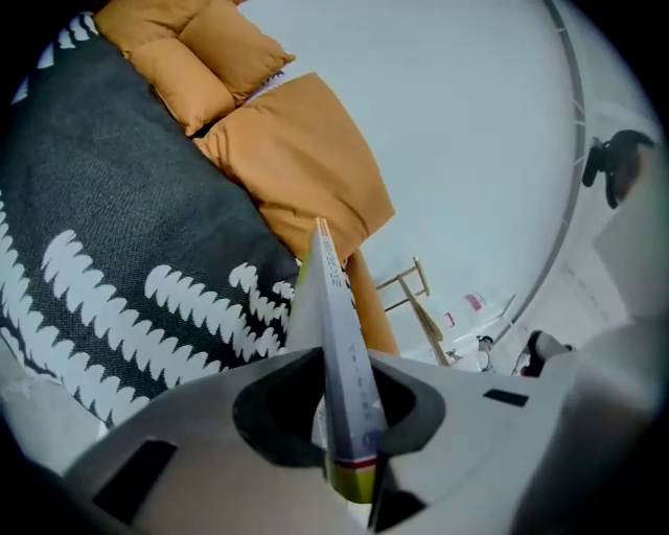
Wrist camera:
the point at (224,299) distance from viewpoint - 7.1 in.
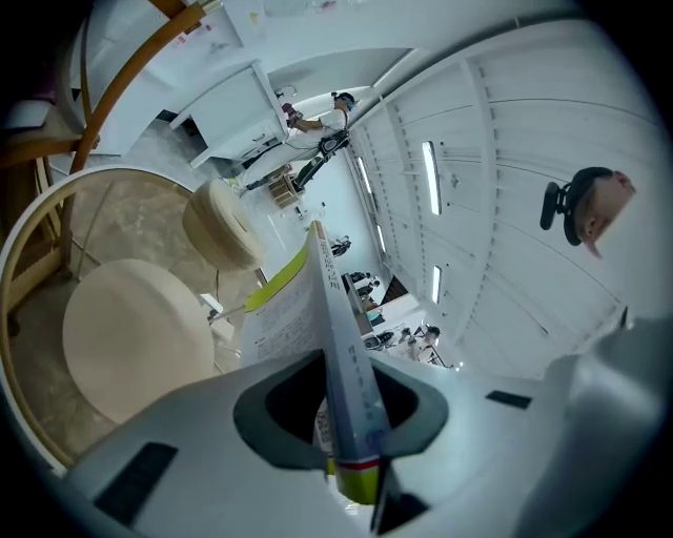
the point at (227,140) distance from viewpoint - 32.5 in.
